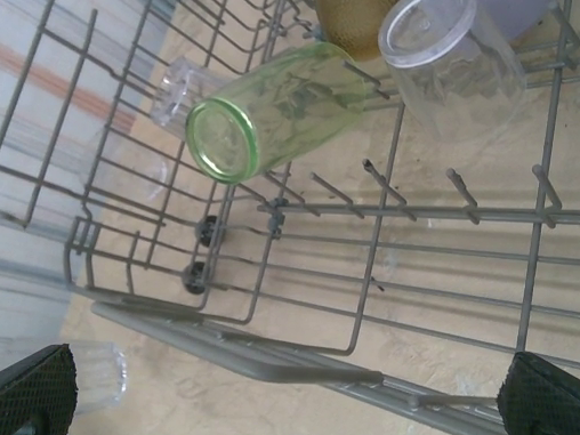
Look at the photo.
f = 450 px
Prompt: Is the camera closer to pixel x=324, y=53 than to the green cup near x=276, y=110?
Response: no

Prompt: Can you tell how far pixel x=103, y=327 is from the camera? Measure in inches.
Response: 24.2 inches or so.

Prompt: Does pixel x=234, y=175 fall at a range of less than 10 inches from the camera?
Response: no

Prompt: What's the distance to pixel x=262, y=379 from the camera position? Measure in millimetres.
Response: The camera is 146 millimetres from pixel x=262, y=379.

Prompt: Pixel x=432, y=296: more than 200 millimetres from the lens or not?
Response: yes

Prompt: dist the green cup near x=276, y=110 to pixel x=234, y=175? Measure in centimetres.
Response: Around 5.3 centimetres, point to point.

